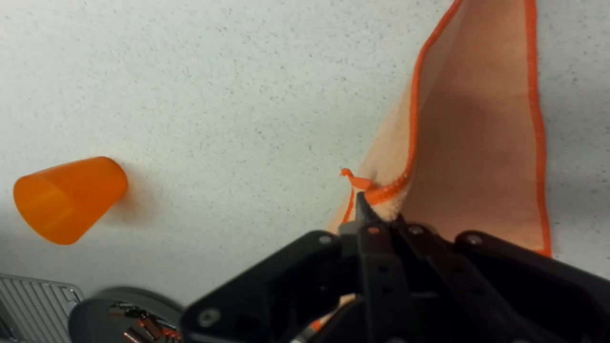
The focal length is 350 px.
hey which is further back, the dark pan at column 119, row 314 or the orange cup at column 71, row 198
The dark pan.
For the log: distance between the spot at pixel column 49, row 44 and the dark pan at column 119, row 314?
14.5 inches.
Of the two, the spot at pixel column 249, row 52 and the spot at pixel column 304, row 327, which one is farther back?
The spot at pixel column 249, row 52.
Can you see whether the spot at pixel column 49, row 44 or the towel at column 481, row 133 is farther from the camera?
The spot at pixel column 49, row 44.
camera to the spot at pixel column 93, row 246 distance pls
18.7 inches.
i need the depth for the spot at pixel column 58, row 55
13.9 inches.
